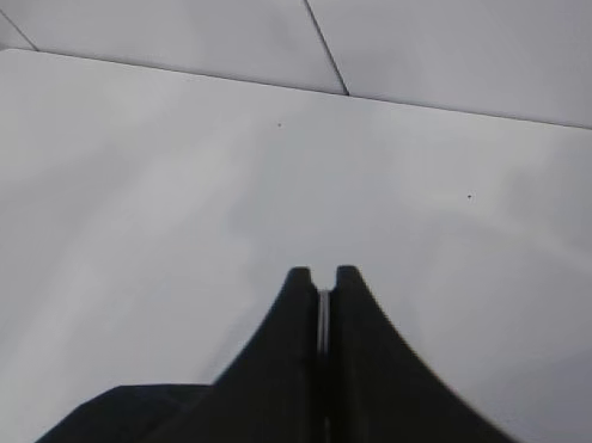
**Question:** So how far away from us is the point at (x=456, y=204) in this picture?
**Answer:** 35.7 centimetres.

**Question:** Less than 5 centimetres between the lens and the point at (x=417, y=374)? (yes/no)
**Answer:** No.

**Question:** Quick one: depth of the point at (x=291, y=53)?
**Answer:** 43.4 centimetres.

